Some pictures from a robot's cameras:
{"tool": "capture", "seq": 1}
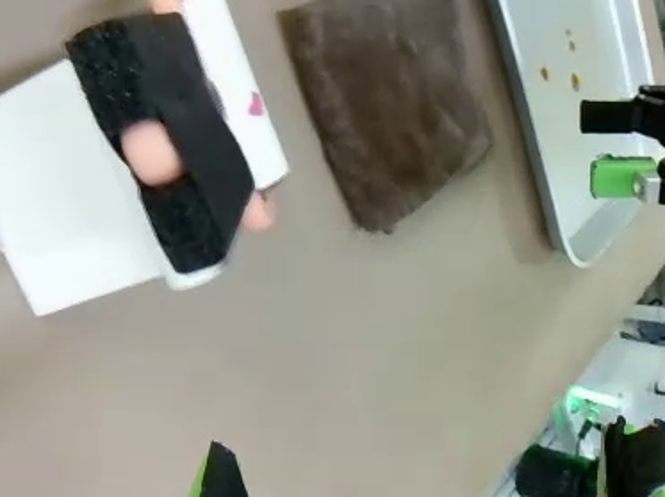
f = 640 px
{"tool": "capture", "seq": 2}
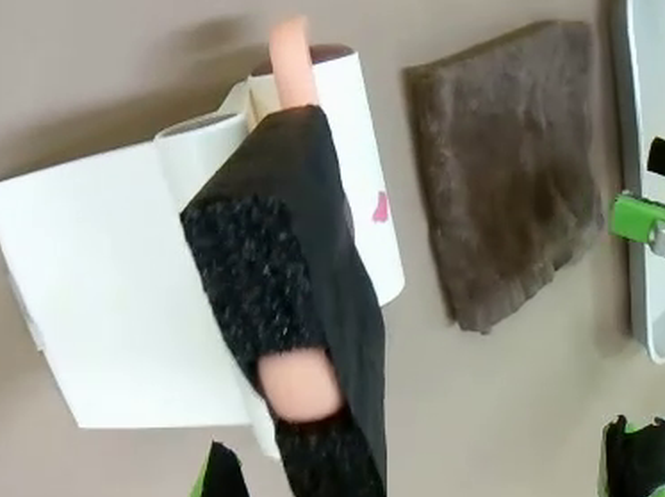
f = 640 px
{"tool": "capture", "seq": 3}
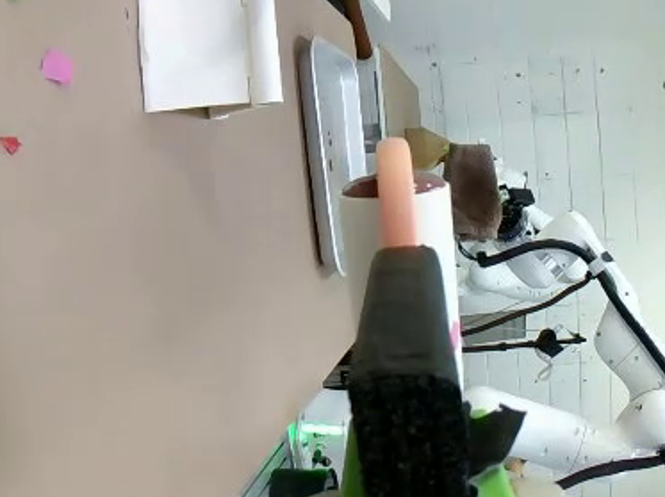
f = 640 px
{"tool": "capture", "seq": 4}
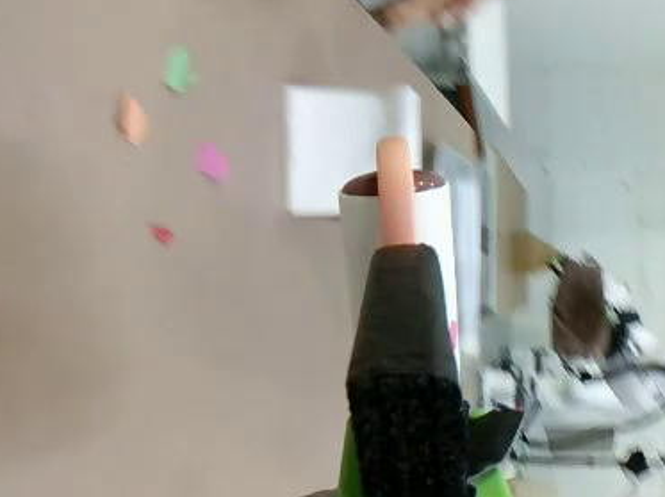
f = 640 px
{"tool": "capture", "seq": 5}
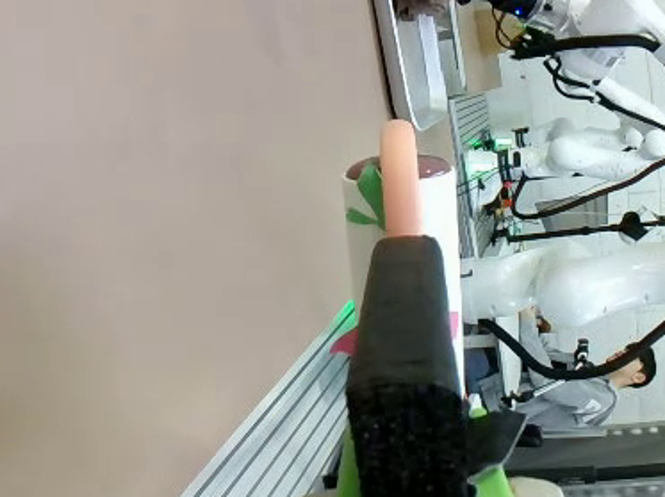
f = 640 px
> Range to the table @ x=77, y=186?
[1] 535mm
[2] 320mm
2
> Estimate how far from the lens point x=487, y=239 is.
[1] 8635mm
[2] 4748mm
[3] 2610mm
3
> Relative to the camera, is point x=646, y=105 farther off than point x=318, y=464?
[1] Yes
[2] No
1
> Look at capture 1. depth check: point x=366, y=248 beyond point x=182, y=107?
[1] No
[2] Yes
2
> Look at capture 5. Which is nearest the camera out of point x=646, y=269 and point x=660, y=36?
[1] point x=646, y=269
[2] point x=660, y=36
2
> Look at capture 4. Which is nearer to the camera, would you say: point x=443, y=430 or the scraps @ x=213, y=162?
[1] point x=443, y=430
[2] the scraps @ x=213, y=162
1
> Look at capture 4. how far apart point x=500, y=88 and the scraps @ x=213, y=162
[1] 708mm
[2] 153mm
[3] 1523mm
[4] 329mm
3
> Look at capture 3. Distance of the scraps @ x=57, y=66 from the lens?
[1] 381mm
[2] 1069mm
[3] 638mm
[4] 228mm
1
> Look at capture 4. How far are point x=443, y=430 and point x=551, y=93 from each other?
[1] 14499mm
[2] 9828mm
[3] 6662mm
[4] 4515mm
4
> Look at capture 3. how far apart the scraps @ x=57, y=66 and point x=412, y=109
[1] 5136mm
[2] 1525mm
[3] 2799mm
3
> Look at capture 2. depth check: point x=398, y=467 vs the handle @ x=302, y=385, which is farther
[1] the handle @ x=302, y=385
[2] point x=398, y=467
2
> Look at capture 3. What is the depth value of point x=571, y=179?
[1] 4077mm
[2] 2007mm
1
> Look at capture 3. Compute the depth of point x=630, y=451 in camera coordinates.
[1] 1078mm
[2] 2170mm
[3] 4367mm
1
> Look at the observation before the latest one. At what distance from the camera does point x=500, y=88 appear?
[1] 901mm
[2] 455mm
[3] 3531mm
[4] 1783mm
4
